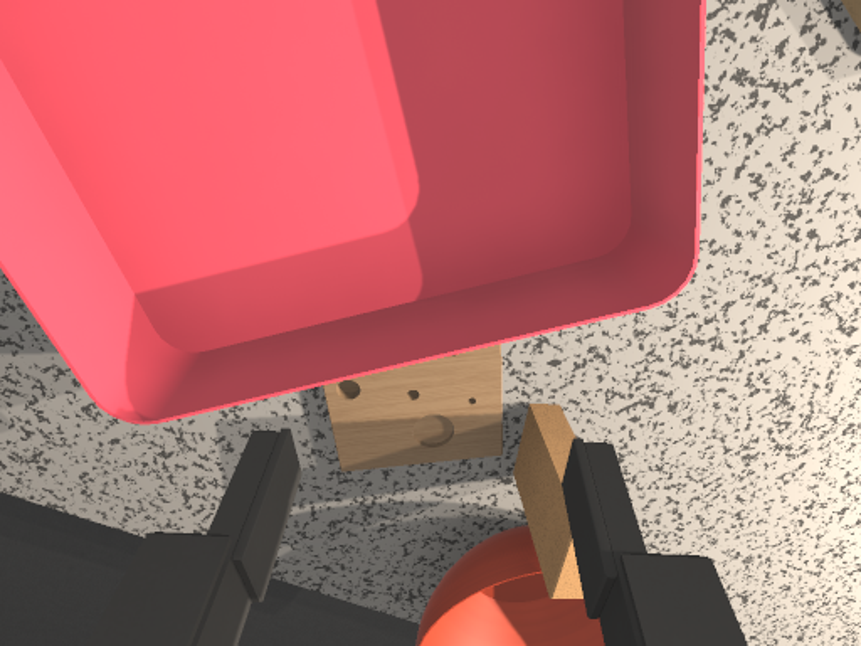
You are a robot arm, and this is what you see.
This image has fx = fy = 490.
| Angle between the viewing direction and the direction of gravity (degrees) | 28 |
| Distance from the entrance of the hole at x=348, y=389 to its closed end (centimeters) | 0.6 |
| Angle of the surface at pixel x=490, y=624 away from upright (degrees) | 47 |
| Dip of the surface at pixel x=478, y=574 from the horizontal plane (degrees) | 78 |
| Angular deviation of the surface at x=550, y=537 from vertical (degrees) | 0 |
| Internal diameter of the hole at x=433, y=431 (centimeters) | 2.3 |
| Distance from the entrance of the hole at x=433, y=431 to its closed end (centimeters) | 0.3 |
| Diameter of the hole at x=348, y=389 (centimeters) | 1.2 |
